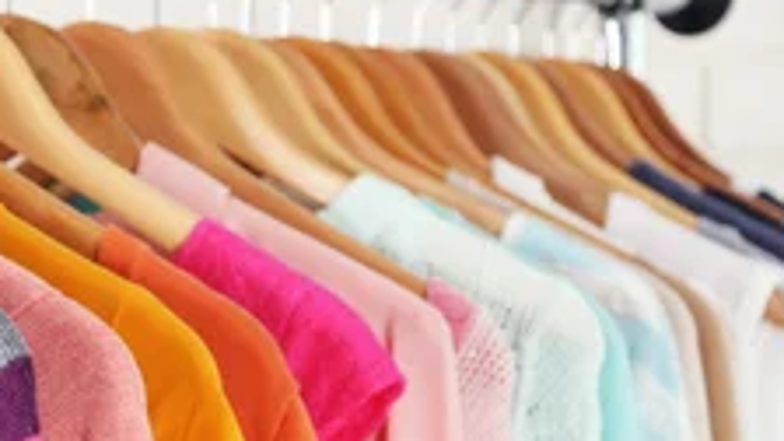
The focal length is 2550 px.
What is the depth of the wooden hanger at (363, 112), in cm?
154.1
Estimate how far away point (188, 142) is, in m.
1.37
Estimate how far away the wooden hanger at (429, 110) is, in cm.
160.8
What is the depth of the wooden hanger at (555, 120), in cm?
168.9
